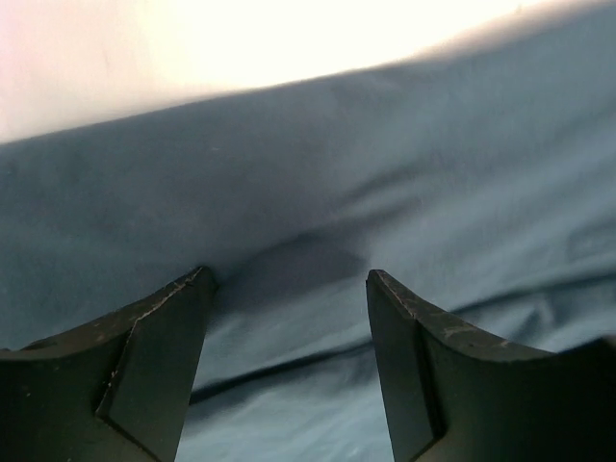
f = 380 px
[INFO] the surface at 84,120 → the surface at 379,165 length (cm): 10.3
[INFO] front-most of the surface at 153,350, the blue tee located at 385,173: surface at 153,350
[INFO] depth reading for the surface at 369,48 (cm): 12.8
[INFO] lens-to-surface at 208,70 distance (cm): 12.1
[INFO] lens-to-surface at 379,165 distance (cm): 14.5
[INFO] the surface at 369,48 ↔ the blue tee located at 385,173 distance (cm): 4.5
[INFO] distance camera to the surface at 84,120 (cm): 11.9
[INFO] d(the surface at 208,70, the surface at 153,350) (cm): 8.6
